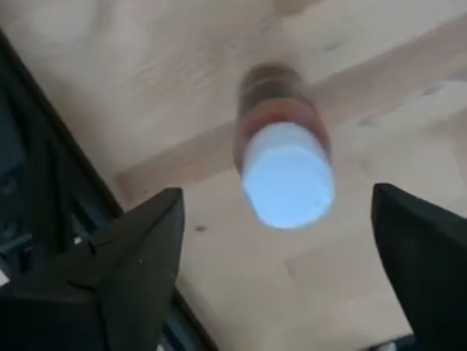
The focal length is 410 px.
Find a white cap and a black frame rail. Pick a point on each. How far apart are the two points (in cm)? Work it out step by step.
White cap: at (289, 188), depth: about 12.0 cm
Black frame rail: at (27, 197), depth: about 17.2 cm
Difference across the image: about 10.4 cm
Depth difference = 17.2 - 12.0 = 5.2 cm
Total distance = sqrt(difference across the image^2 + depth difference^2) = sqrt(10.4^2 + 5.2^2) = 11.6 cm
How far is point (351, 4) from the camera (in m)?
0.19
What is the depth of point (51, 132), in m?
0.20
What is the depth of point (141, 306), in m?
0.07
